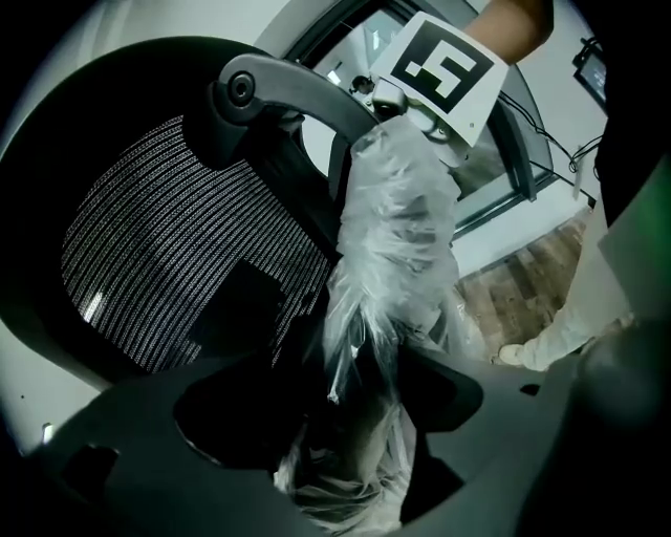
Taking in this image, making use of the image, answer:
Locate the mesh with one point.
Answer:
(177, 262)

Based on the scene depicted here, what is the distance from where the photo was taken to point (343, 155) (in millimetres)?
146
